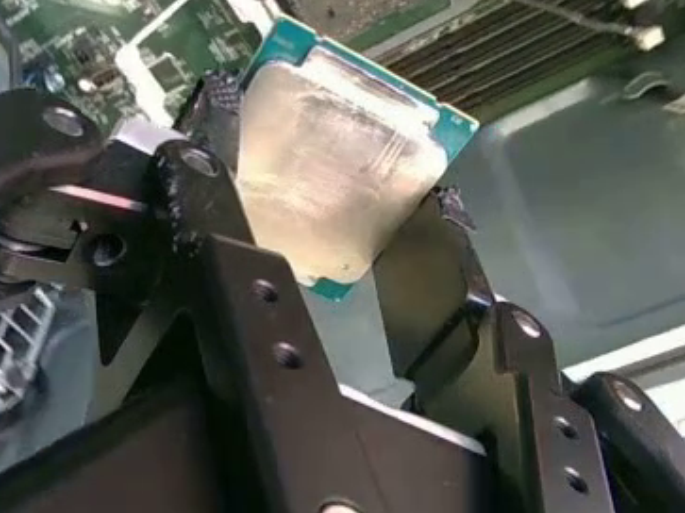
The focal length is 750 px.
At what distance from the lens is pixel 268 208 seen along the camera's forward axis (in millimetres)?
149

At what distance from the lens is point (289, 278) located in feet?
0.299

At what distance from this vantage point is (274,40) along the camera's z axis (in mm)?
132

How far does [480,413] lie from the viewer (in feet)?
0.342

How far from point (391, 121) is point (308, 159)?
0.057ft

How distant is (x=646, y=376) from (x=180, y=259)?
16.5 cm

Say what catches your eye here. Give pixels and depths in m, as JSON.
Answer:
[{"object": "cpu", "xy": [338, 170], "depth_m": 0.146}]

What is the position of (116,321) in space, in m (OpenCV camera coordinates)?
(-0.033, 0.009, 0.106)

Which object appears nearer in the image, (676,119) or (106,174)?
(106,174)

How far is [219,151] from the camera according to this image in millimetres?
125

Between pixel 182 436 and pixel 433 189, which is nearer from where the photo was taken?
pixel 182 436

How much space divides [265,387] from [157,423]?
0.011 meters

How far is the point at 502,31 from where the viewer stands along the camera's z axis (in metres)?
0.304

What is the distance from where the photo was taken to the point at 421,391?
0.409 ft

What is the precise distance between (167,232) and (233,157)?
0.033 meters

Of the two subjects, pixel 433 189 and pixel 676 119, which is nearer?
pixel 433 189

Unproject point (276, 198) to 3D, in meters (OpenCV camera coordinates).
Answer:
(-0.013, -0.012, 0.148)

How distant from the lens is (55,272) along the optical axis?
3.95 inches
